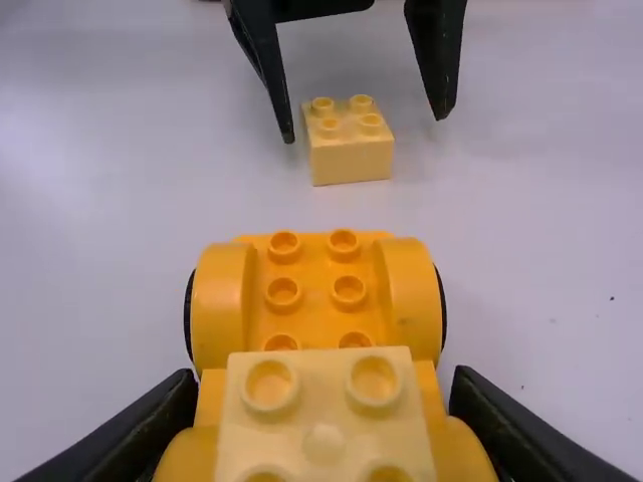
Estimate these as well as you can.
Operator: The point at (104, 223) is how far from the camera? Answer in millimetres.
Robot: 147 mm
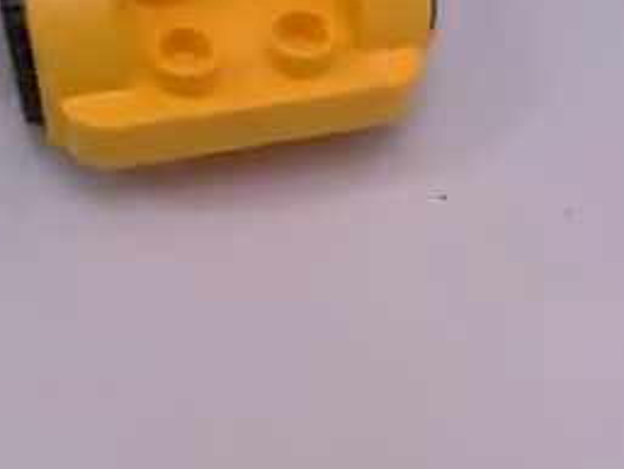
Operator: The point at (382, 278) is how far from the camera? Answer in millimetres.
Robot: 143 mm
